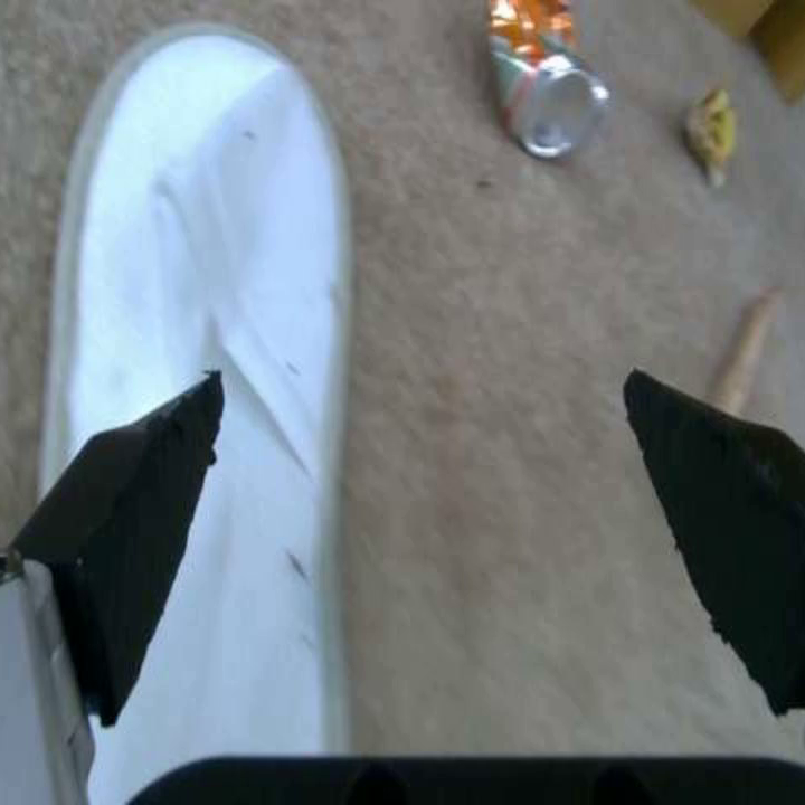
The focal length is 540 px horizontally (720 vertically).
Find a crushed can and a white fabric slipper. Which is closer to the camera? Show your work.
Crushed can: pixel (552, 96), depth ≈ 34.5 cm
White fabric slipper: pixel (202, 261), depth ≈ 17.9 cm
Compare the depths: 17.9 < 34.5
Answer: white fabric slipper
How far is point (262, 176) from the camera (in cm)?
20.2
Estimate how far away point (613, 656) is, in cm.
24.0
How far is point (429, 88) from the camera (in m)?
0.329
